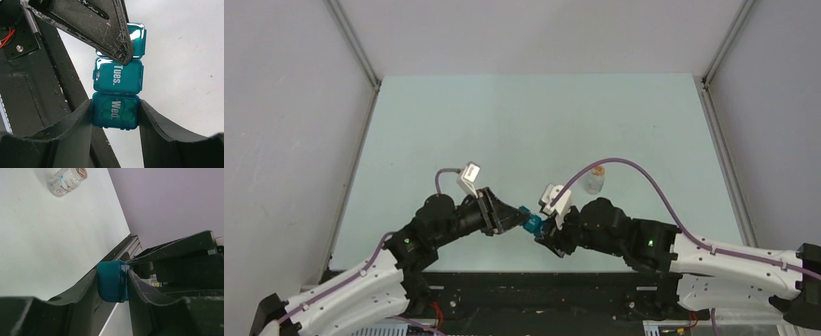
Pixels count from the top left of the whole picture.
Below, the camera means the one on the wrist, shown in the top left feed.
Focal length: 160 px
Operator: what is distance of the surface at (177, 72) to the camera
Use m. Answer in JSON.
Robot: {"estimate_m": 0.338}
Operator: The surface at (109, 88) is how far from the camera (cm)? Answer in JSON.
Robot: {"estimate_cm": 13.6}
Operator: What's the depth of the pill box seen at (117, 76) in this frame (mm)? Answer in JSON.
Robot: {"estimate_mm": 136}
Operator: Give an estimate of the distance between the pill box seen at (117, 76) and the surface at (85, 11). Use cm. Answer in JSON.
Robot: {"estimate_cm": 5.5}
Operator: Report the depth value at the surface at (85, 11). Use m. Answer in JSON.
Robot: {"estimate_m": 0.113}
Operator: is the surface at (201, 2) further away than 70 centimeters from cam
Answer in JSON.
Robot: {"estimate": false}
